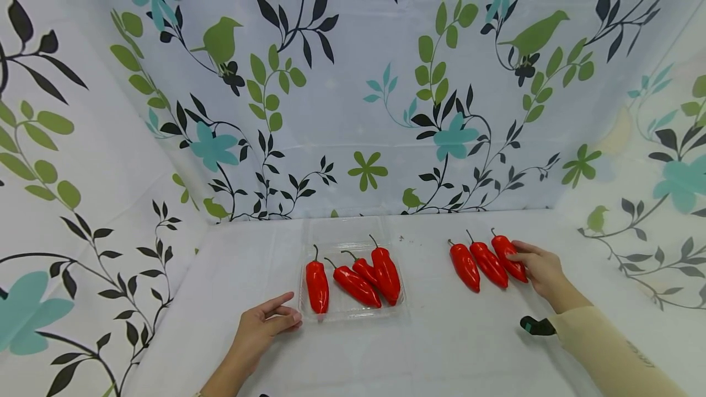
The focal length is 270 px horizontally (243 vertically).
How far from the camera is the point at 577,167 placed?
0.701 m

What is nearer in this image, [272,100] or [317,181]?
[272,100]

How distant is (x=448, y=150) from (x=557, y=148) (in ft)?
0.901

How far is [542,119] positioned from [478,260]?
0.386 m

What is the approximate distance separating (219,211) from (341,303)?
17.20 inches

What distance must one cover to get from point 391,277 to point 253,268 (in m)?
0.328

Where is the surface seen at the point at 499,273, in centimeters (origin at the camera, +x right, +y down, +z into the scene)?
(31.1, 18.5, 58.5)

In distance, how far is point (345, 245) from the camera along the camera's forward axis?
661mm

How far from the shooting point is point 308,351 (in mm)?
480

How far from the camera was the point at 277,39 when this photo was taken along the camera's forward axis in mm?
476

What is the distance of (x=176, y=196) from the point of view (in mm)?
596

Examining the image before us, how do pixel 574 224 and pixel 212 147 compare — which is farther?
pixel 574 224

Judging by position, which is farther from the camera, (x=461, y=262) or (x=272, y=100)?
(x=461, y=262)

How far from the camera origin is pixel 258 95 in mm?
531

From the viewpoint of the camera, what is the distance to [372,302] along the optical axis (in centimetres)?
53.7

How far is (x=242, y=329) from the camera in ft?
1.426

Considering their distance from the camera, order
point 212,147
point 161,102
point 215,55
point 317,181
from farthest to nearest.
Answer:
point 317,181, point 212,147, point 161,102, point 215,55

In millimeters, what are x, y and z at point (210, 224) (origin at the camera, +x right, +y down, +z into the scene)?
(-410, 81, 741)

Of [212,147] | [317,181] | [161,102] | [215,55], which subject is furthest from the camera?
[317,181]

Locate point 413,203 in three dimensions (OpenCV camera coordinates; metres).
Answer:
(0.157, 0.017, 0.750)

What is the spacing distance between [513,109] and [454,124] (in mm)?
129

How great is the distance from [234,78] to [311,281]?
46.8cm

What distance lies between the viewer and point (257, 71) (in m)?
0.506
